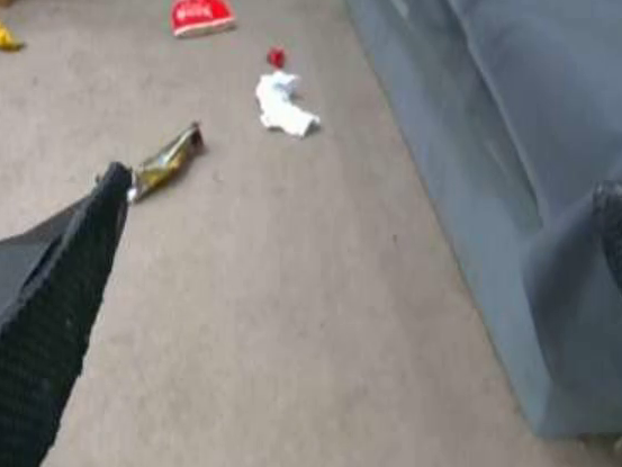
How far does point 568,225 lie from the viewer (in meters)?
0.447

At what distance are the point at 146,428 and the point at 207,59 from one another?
0.832 m

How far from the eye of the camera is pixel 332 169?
967 mm

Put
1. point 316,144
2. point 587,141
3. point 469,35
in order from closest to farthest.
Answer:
1. point 587,141
2. point 469,35
3. point 316,144

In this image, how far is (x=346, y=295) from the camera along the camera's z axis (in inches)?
29.34

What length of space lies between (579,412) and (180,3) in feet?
3.794

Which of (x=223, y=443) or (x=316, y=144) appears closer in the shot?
(x=223, y=443)

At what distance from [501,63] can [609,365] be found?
251 millimetres

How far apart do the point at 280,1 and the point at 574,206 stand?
4.188ft

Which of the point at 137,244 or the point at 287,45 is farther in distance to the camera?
the point at 287,45

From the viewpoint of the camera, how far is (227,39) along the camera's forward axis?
1368 millimetres

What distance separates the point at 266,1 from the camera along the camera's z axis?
5.245 feet

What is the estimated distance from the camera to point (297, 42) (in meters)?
1.379

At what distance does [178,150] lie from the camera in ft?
3.054

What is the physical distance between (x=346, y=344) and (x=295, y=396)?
0.304 ft

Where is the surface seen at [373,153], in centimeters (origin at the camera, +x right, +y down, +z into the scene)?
(11.7, -11.0, 101.3)

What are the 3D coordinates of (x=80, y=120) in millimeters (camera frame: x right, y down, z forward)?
(-431, -158, 1041)

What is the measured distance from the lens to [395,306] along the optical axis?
73.7cm

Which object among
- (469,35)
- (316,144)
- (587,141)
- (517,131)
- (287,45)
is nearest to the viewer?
(587,141)

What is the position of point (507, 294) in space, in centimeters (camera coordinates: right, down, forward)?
(22.9, 5.3, 63.8)

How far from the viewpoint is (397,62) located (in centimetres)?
106.7

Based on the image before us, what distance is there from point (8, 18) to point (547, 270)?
1.405 meters
